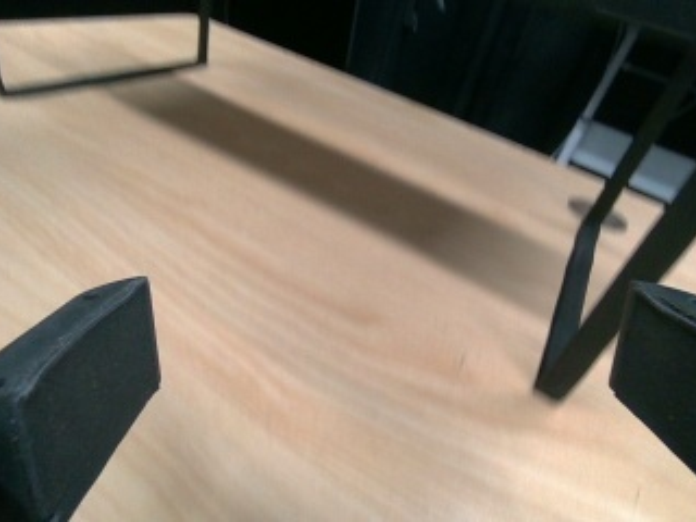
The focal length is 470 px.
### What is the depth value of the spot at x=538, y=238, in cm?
about 36.2 centimetres

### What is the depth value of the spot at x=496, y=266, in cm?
about 32.2 centimetres

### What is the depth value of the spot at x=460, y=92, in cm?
about 207.8 centimetres

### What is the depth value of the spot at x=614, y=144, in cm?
about 160.3 centimetres

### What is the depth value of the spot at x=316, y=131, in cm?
about 41.9 centimetres

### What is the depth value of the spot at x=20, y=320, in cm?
about 20.4 centimetres

